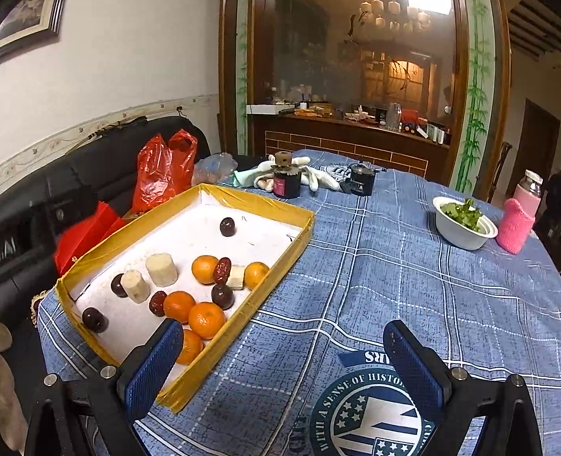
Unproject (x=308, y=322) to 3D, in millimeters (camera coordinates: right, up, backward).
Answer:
(28, -96, -231)

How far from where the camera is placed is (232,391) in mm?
168

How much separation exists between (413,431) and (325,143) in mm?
1318

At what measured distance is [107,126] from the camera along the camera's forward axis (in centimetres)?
101.7

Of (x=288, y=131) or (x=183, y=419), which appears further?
(x=288, y=131)

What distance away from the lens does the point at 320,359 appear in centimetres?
19.4

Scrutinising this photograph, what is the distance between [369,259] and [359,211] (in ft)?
0.48

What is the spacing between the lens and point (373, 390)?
16.7 centimetres

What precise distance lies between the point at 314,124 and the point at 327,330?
123.8 centimetres

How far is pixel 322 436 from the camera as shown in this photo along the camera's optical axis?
0.13 metres

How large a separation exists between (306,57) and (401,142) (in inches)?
31.80

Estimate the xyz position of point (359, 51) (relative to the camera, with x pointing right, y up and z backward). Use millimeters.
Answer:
(453, 1049, -1082)

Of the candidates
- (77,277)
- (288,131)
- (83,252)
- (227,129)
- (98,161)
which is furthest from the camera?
(227,129)

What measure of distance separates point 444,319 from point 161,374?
301 mm

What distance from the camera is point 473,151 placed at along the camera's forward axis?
994mm

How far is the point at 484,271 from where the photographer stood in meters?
0.29

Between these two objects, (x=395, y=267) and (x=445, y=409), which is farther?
(x=395, y=267)

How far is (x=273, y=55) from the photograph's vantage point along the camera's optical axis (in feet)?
4.42

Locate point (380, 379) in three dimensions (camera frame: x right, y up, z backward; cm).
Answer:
(9.4, -13.7, -17.6)

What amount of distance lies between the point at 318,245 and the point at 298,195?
0.564 feet

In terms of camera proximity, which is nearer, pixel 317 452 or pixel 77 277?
pixel 317 452

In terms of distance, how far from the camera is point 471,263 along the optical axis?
304 millimetres

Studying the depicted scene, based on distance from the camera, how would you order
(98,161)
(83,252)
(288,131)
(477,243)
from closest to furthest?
1. (477,243)
2. (83,252)
3. (98,161)
4. (288,131)
